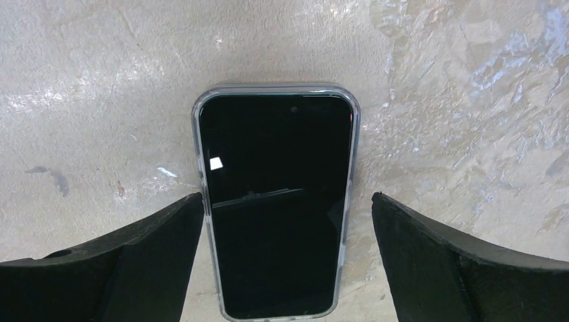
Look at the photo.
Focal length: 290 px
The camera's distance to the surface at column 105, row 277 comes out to three inches.
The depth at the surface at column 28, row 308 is two inches.
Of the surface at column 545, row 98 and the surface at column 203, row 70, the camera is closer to the surface at column 203, row 70.
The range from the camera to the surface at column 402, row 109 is six inches.
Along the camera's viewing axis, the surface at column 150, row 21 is five inches out.
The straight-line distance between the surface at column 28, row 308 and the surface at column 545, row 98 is eight inches.
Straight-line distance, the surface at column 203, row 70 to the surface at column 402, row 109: four inches.
